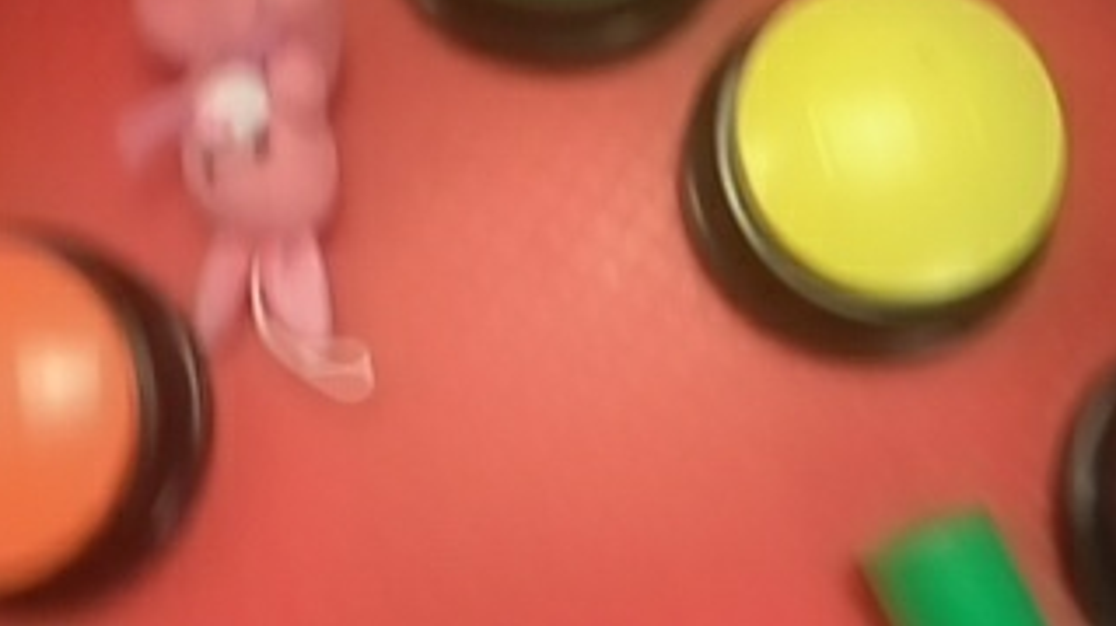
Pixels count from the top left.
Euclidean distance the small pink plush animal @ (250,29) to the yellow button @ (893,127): 0.140 m
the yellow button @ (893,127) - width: 0.073 m
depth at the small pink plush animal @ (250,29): 0.249 m
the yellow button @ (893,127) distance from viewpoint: 0.238 m
